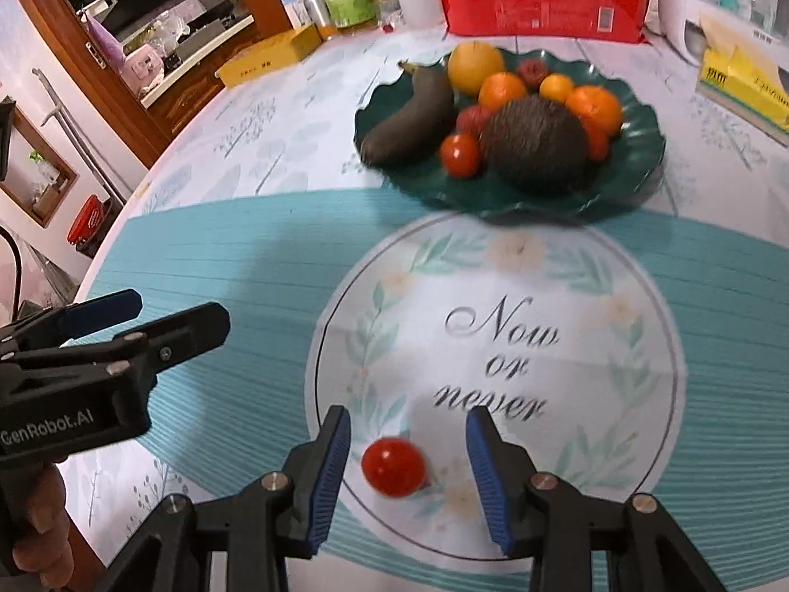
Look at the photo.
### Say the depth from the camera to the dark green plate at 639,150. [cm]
18.1 centimetres

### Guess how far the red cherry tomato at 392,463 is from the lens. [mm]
136 millimetres

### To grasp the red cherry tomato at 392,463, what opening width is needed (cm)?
2.7 centimetres

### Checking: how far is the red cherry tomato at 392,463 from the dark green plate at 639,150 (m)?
0.248 metres

